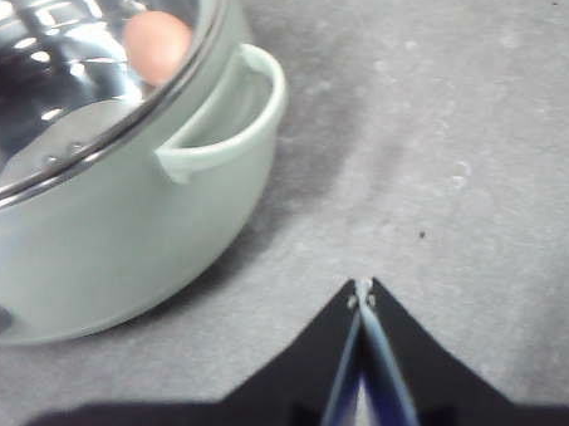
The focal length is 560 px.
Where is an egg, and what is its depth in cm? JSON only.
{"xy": [156, 35], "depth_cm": 34.2}
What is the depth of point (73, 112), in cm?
38.5
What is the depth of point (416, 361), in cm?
9.1
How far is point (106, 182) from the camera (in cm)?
22.8
